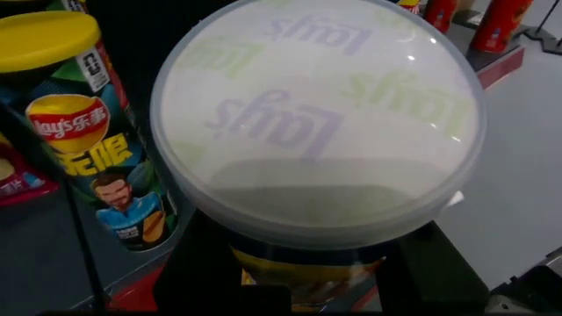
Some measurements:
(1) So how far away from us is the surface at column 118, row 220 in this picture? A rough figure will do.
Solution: roughly 23 centimeters
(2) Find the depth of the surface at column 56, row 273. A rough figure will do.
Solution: roughly 26 centimeters
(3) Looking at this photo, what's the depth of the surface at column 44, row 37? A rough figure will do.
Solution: roughly 15 centimeters
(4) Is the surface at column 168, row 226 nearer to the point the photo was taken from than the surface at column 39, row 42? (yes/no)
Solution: no
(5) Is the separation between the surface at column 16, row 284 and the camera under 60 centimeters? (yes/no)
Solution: yes
